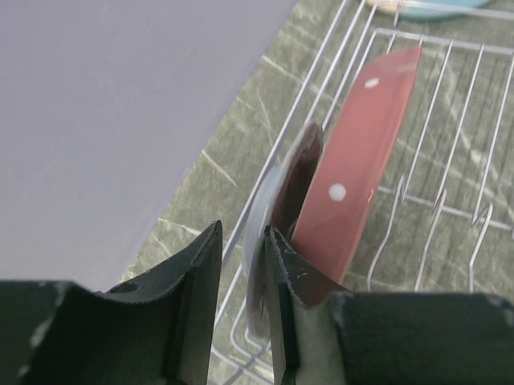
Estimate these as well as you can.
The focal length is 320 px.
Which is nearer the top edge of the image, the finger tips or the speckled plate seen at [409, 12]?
the speckled plate seen at [409, 12]
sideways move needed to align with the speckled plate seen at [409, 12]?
right by 18.7 cm
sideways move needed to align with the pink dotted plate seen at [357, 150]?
right by 4.5 cm
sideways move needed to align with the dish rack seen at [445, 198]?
right by 18.6 cm
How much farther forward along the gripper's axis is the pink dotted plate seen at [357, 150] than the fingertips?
1.0 cm
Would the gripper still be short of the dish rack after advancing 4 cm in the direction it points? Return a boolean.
true
